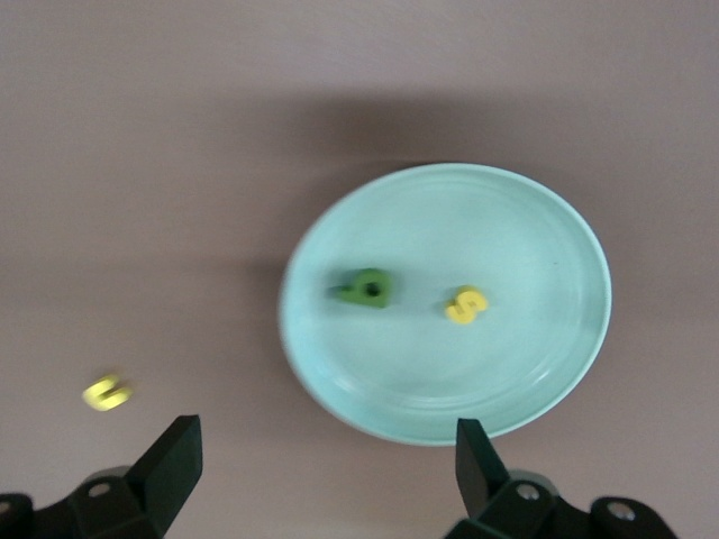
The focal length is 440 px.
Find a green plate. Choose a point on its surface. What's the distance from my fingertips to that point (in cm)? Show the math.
Where the fingertips would meet: pixel (333, 429), depth ≈ 16.4 cm
Green plate: pixel (539, 372), depth ≈ 29.2 cm
Forward = object depth − fingertip depth = 29.2 − 16.4 = 12.8 cm
Right of the fingertips ≈ 13.0 cm
Down from the fingertips ≈ 0.8 cm
Total distance = √(forward² + right² + down²) = √(12.8² + 13.0² + 0.8²) = 18.3 cm
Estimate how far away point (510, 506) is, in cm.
9.9
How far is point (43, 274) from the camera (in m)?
0.292
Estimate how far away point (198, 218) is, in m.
0.271
